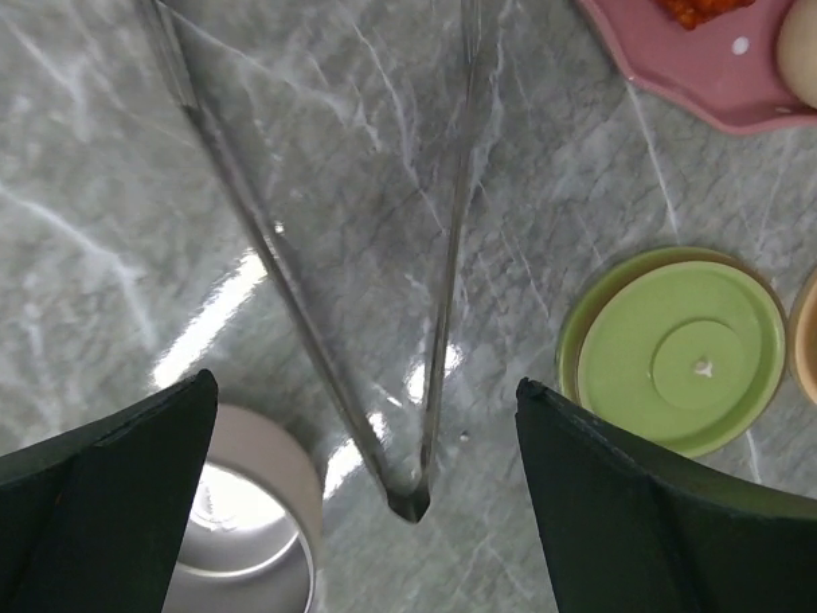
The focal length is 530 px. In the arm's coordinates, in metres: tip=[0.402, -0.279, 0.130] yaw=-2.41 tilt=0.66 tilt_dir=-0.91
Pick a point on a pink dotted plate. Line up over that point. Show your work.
Pink dotted plate: pixel (714, 70)
Spot straight below the gripper: (363, 310)
Gap right in the picture ~ 0.155 m
Gap up in the picture ~ 0.111 m
Picture right, in the arm's axes = (cos(yaw), sin(yaw)) = (cos(-2.41), sin(-2.41)) = (-0.744, -0.668)
Picture up, in the arm's axes = (-sin(yaw), cos(yaw)) = (0.668, -0.744)
Move = gap right * picture right + gap up * picture up = 0.155 * (-0.744, -0.668) + 0.111 * (0.668, -0.744) = (-0.041, -0.186) m
New position = tip + move = (0.402, -0.279) + (-0.041, -0.186) = (0.361, -0.465) m
Length of the move = sqrt((-0.041)**2 + (-0.186)**2) = 0.190 m
Lined up before the move (within 0.02 m)? 0.190 >= 0.02, so no
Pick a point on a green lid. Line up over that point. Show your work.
Green lid: pixel (680, 362)
Spot straight below the gripper: (363, 310)
Gap right in the picture ~ 0.158 m
Gap up in the picture ~ -0.024 m
Picture right, in the arm's axes = (cos(yaw), sin(yaw)) = (cos(-2.41), sin(-2.41)) = (-0.744, -0.668)
Picture up, in the arm's axes = (-sin(yaw), cos(yaw)) = (0.668, -0.744)
Move = gap right * picture right + gap up * picture up = 0.158 * (-0.744, -0.668) + (-0.024) * (0.668, -0.744) = (-0.134, -0.088) m
New position = tip + move = (0.402, -0.279) + (-0.134, -0.088) = (0.268, -0.367) m
Length of the move = sqrt((-0.134)**2 + (-0.088)**2) = 0.160 m
Lined up before the move (within 0.02 m)? 0.160 >= 0.02, so no
